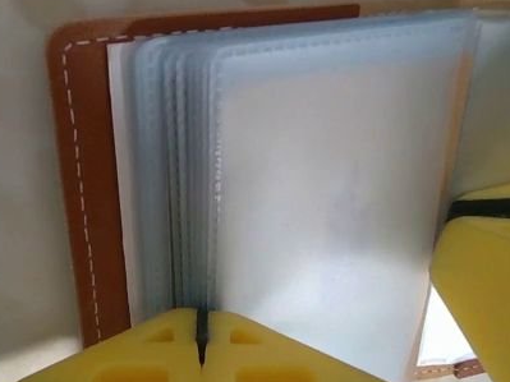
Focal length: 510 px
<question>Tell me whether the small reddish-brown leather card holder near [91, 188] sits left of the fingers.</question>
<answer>Yes</answer>
